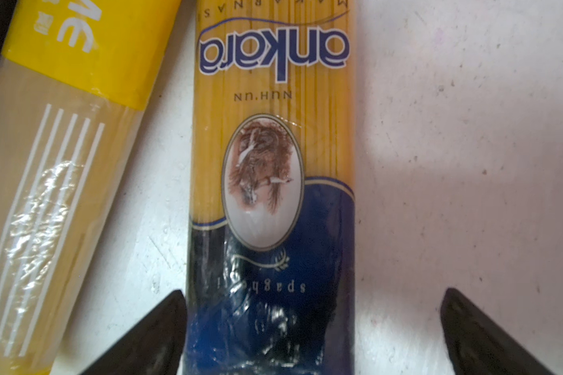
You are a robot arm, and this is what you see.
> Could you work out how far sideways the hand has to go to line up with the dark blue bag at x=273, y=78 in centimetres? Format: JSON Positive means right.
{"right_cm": -1.9}
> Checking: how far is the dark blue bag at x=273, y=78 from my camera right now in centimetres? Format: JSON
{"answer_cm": 12.1}
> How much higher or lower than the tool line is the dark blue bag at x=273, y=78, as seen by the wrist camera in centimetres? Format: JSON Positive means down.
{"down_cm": -6.1}
